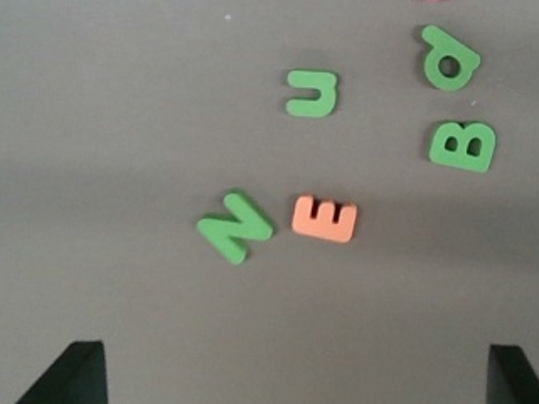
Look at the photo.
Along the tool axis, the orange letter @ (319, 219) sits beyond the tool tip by 17.8 centimetres.
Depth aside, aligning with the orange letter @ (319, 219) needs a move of 0.1 centimetres to the right and 0.3 centimetres up.
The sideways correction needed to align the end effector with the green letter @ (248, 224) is 3.7 centimetres to the left.
